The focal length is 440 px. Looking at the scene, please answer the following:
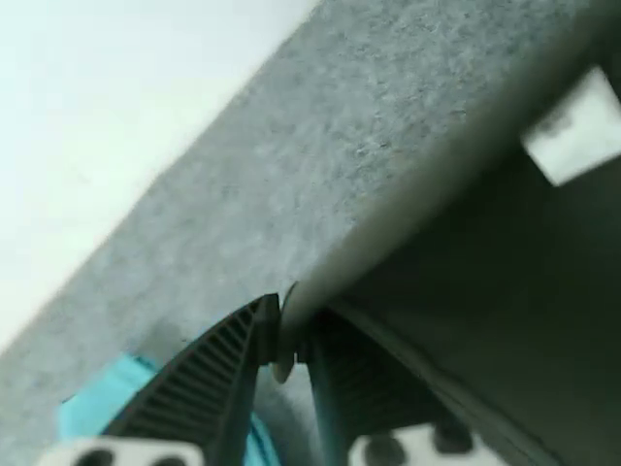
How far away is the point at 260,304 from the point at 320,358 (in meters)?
0.03

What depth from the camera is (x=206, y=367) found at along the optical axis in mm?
101

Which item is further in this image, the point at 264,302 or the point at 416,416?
the point at 264,302

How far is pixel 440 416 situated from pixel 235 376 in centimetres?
4.4

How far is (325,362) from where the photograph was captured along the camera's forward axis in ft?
0.34

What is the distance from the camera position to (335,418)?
0.09m

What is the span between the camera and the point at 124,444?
0.245 feet

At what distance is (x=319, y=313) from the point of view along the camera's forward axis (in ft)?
0.42

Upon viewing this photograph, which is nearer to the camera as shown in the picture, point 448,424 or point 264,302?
point 448,424

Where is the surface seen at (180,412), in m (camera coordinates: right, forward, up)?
(-0.024, 0.086, -0.035)

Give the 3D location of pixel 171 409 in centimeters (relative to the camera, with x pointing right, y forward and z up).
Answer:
(-2.6, 8.7, -3.5)

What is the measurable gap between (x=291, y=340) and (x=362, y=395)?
0.116 feet

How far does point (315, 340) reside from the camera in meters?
0.12

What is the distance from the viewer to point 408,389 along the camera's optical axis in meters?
0.09

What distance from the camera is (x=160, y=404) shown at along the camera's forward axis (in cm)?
8.8

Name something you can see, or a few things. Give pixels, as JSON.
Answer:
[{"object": "hem", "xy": [408, 213]}]
